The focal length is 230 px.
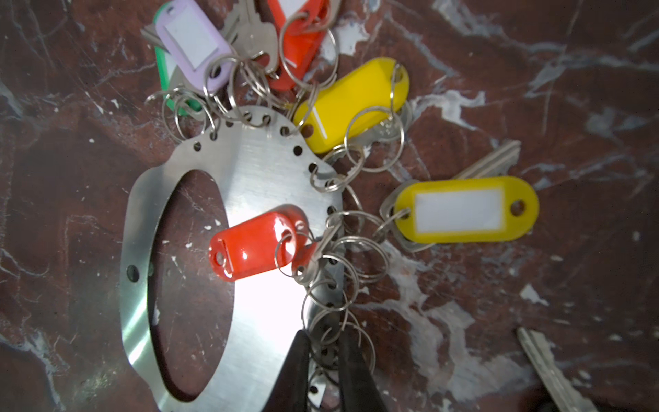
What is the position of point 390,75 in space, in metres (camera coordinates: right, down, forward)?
(0.026, -0.048, 0.089)

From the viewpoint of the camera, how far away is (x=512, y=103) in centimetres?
8.4

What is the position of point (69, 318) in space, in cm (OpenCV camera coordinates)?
(-15.6, 6.4, 14.4)

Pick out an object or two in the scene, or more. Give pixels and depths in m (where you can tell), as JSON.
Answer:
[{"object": "yellow oval plastic key tag", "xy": [460, 210], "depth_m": 0.086}, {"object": "keyring", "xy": [256, 160]}, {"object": "lilac plastic key tag", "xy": [194, 43], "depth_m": 0.102}]

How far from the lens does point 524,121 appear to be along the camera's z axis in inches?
3.27

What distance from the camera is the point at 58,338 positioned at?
147 mm

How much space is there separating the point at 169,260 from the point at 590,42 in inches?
7.60

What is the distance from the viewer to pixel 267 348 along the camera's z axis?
0.358 feet

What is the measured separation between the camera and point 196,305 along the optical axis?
0.397ft

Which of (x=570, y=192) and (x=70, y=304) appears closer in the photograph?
(x=570, y=192)

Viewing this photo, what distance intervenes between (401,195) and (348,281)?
0.041m

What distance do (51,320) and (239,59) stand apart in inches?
7.58

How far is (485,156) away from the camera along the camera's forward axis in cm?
8.7

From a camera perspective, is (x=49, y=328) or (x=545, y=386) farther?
(x=49, y=328)

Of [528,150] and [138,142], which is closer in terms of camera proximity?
[528,150]

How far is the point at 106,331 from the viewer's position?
137mm

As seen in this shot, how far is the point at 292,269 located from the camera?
10.0 centimetres

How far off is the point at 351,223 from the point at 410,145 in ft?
0.125
